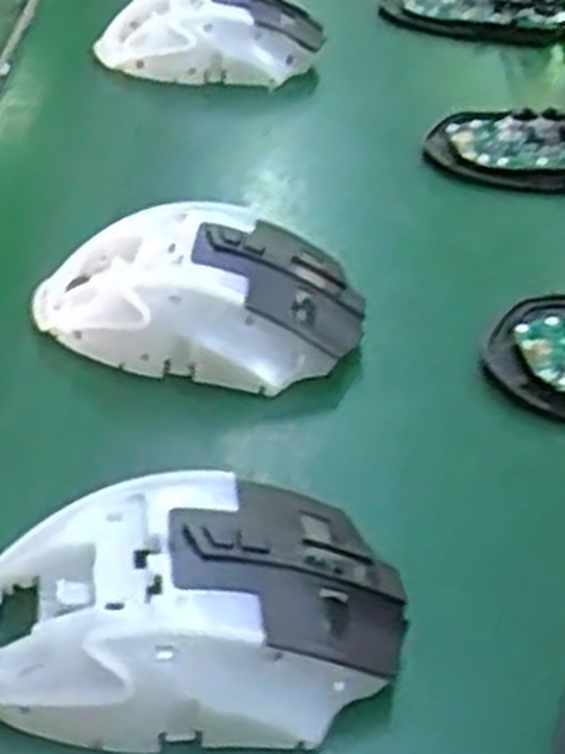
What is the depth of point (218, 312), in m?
0.36
